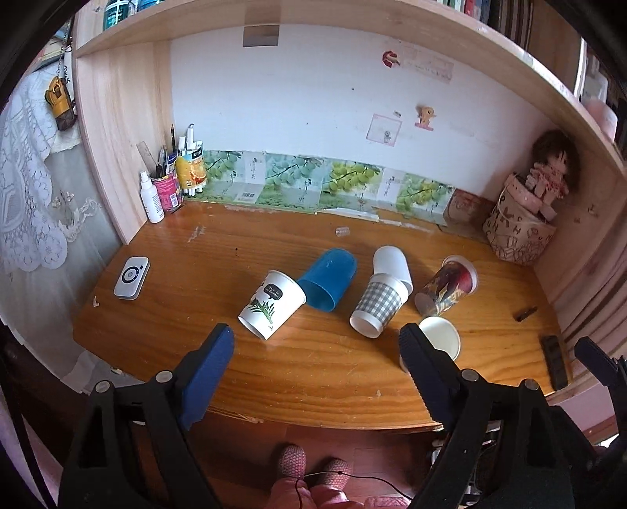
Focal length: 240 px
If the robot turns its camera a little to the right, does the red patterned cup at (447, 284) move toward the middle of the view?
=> yes
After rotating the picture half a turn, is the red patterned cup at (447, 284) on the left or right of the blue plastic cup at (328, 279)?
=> left
